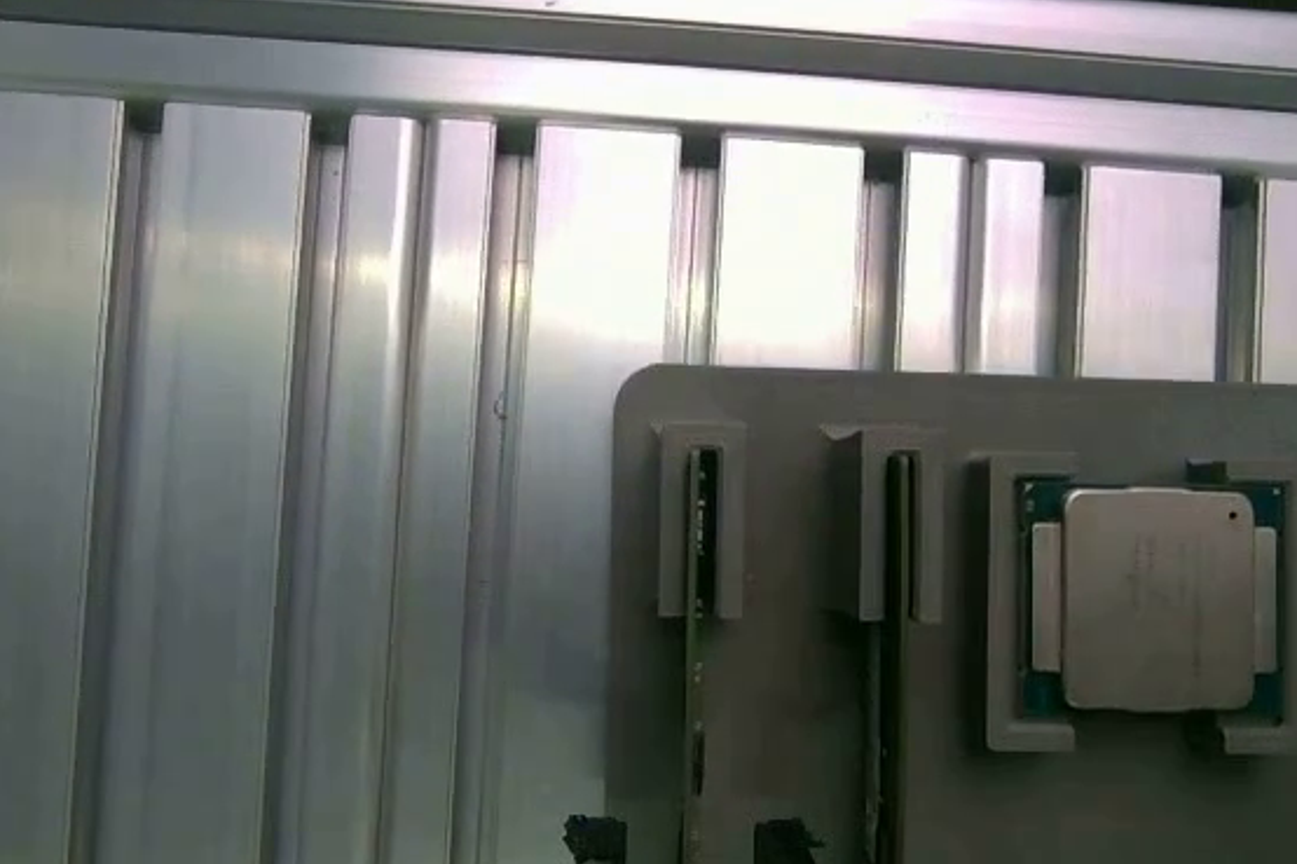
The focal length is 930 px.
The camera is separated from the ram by 18.1 cm.
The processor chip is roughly 3.8 cm across.
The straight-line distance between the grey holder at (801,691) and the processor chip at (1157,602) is 7.0 cm.
